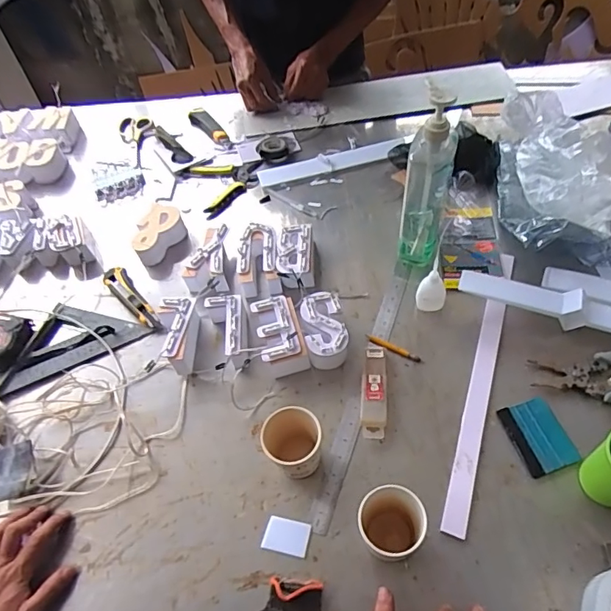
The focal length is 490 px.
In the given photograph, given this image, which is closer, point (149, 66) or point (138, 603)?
point (138, 603)

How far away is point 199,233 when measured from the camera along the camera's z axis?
3.261 feet

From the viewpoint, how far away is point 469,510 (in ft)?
1.95

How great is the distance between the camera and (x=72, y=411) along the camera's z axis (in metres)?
0.73

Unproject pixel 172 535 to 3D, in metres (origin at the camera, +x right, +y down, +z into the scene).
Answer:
(-0.169, 0.294, 0.616)

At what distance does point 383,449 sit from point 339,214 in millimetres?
472

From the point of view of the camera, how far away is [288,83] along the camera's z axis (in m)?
1.14

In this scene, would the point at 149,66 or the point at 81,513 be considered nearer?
the point at 81,513

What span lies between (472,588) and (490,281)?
0.44 m

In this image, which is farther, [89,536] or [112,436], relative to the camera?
[112,436]

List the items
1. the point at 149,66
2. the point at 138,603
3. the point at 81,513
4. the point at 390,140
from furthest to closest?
the point at 149,66 > the point at 390,140 > the point at 81,513 > the point at 138,603

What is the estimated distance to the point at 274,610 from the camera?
1.806 ft

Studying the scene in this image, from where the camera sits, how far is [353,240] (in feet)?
2.94

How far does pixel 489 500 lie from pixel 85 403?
0.59 m

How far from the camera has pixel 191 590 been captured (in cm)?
57.3

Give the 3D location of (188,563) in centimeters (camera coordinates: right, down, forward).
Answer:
(-14.3, 31.8, 59.1)

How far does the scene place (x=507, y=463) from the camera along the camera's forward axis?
0.63 meters

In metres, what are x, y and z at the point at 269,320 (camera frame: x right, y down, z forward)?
(-0.054, 0.023, 0.750)

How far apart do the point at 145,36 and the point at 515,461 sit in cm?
196.3

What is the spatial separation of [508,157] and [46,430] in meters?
0.93

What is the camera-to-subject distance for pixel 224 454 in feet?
2.21

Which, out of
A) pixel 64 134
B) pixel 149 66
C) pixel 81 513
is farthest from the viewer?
pixel 149 66

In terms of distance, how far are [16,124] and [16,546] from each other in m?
0.98
